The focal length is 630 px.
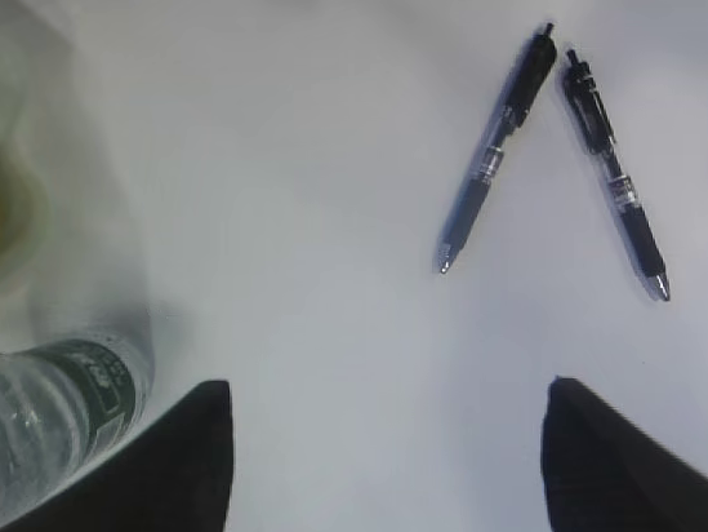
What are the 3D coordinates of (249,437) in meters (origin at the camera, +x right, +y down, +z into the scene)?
(-0.056, 0.093, 0.349)

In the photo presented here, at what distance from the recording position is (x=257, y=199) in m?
0.349

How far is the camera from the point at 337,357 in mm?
348

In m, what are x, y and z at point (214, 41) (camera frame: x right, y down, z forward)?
(-0.076, -0.122, 0.349)

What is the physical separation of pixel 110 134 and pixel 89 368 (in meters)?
0.134

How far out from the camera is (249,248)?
1.144 ft

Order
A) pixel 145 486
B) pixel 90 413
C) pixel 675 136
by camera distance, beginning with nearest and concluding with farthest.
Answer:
pixel 145 486 → pixel 90 413 → pixel 675 136

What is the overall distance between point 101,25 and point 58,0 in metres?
0.026

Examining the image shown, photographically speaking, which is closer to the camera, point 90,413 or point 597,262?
point 90,413

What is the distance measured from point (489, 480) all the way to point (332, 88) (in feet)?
0.756

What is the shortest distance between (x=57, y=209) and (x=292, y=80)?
0.145 meters

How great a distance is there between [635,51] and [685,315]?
0.485 feet

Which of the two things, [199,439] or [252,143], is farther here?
[252,143]

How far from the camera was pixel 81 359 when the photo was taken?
290 mm

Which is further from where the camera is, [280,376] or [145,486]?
[280,376]

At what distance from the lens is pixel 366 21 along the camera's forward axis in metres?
0.347

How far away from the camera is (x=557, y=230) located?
34.5 cm

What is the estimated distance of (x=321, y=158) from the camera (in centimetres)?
34.8

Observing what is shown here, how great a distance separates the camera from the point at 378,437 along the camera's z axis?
1.139 ft

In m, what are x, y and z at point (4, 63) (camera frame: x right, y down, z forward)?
(-0.181, -0.105, 0.338)

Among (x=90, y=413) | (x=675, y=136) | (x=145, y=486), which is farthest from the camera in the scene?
(x=675, y=136)

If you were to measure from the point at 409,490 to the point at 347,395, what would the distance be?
2.40 inches

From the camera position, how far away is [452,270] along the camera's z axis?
346 millimetres
